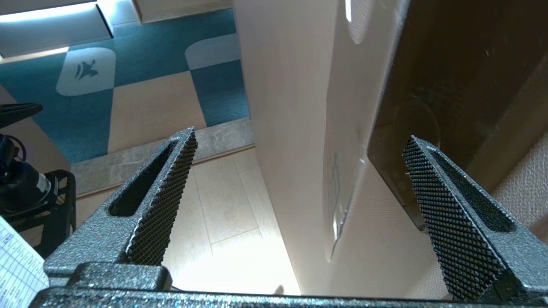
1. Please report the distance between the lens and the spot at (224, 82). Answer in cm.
Close to 182.5 cm.
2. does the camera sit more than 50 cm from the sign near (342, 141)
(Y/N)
N
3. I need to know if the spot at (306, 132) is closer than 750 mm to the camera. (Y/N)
Y
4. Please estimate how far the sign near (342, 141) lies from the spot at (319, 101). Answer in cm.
It's about 6.5 cm.
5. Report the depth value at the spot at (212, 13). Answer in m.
That's 2.649 m.
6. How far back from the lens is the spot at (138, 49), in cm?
221.8 cm.
